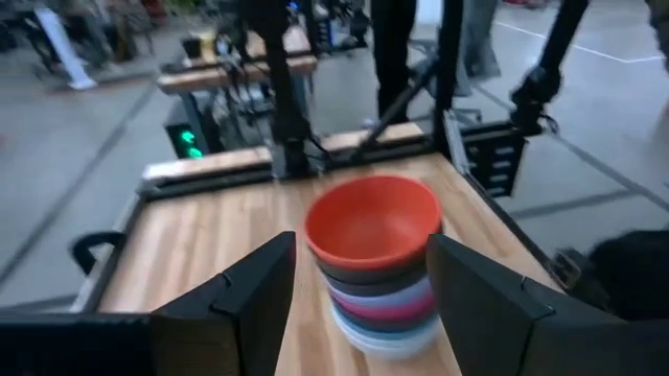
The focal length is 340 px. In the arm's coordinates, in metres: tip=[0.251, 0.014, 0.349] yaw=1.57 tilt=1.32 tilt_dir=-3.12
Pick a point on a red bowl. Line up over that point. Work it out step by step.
Red bowl: at (371, 220)
Going straight down, the gripper lands: below the picture
Offset right in the picture ≈ 0.013 m
Offset up in the picture ≈ 0.247 m
Picture right, in the arm's axes = (cos(yaw), sin(yaw)) = (cos(1.57), sin(1.57)) = (0.001, 1.000)
Picture up, in the arm's axes = (-sin(yaw), cos(yaw)) = (-1.000, 0.001)
Move = offset right · picture right + offset up · picture up = 0.013 · (0.001, 1.000) + 0.247 · (-1.000, 0.001) = (-0.247, 0.013) m
Target = tip + move = (0.251, 0.014) + (-0.247, 0.013) = (0.004, 0.027) m
Distance to move = √((-0.247)² + 0.013²) = 0.247 m
Lined up before the move (within 0.02 m)? 0.247 ≥ 0.02, so no
